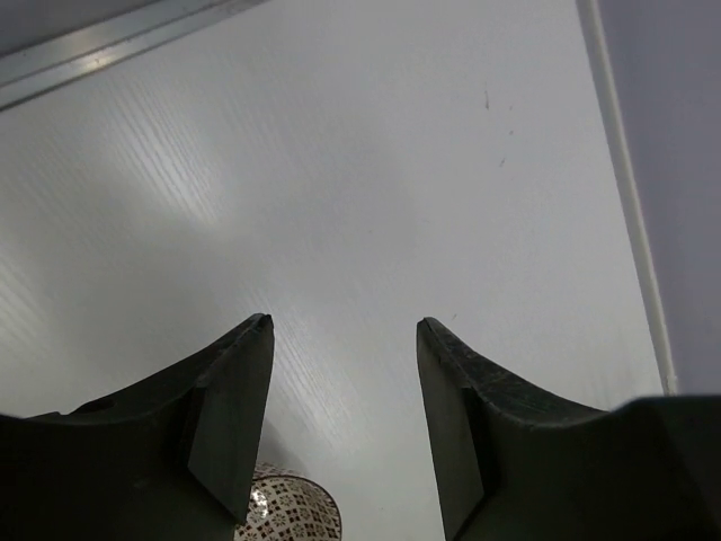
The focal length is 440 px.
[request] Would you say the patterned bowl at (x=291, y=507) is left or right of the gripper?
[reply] left
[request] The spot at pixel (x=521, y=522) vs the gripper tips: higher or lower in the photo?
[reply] lower
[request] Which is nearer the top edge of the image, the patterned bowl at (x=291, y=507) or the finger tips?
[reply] the finger tips
